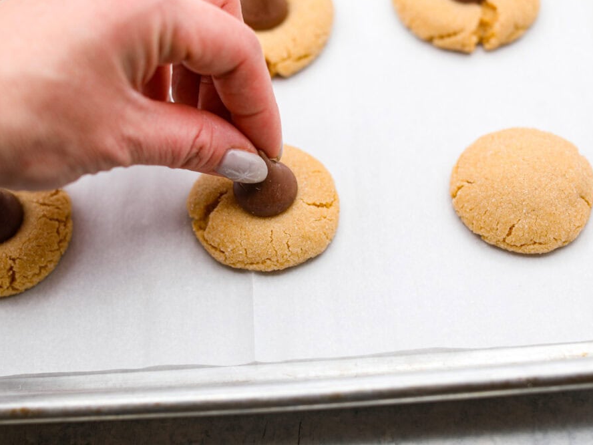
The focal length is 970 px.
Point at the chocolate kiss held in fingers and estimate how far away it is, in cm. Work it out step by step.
Pixel: (268, 191)
Edges: (240, 206), (294, 176)
Size in pixels = sqrt((294 - 240)**2 + (206 - 176)**2) = 62 px
Physical size ~ 2.1 cm
Distance from the camera = focal length * physical size / size in pixels = 970 * 2.1 / 62 = 32.9 cm
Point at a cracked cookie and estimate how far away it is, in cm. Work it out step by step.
Pixel: (269, 231)
Edges: (193, 231), (339, 207)
Size in pixels = sqrt((339 - 193)**2 + (231 - 207)**2) = 148 px
Physical size ~ 5.2 cm
Distance from the camera = focal length * physical size / size in pixels = 970 * 5.2 / 148 = 34.1 cm
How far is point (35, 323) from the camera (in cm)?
33.7
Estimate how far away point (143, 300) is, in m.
0.338
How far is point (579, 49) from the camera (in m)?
0.378
